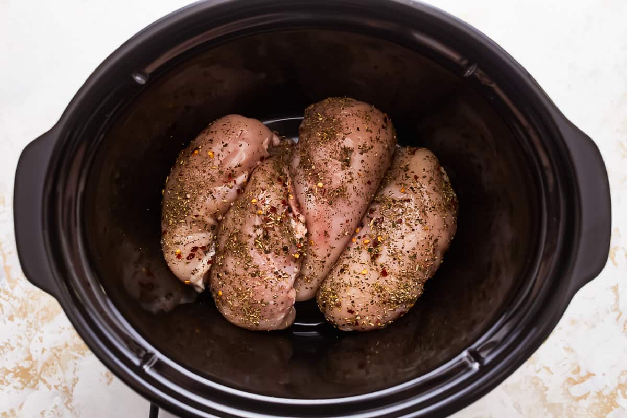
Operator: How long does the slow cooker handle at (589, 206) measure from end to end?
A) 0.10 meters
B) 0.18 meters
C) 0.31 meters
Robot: A
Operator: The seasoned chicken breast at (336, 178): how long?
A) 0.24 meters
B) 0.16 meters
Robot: B
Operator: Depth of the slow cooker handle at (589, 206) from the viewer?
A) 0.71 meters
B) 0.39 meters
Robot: B
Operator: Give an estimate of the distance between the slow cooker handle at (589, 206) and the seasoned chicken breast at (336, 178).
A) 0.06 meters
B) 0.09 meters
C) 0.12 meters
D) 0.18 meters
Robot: D
